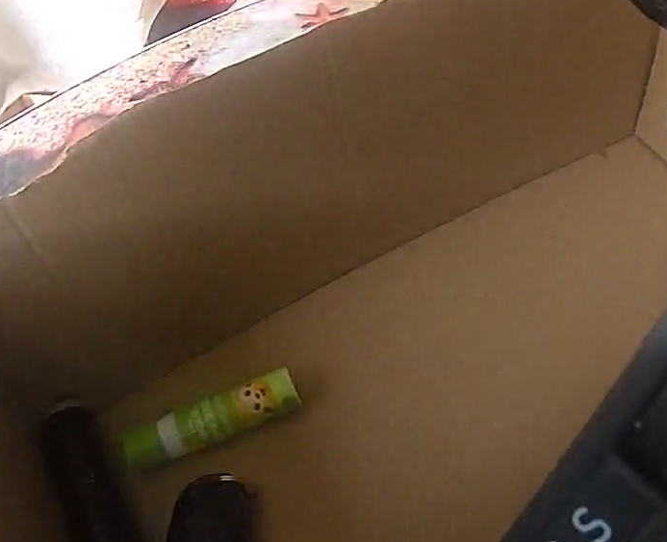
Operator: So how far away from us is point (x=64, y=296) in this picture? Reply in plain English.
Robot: Relative to the camera, point (x=64, y=296) sits at a depth of 231 mm.
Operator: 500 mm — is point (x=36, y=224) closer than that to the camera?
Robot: Yes.
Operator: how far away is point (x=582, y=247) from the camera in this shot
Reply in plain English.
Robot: The z-distance from the camera to point (x=582, y=247) is 290 mm.
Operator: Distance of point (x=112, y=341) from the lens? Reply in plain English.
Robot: The camera is separated from point (x=112, y=341) by 254 mm.
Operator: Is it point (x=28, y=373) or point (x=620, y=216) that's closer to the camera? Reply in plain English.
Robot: Between point (x=28, y=373) and point (x=620, y=216), the one closer to the camera is point (x=28, y=373).
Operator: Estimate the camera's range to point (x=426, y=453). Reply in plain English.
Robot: The z-distance from the camera to point (x=426, y=453) is 245 mm.
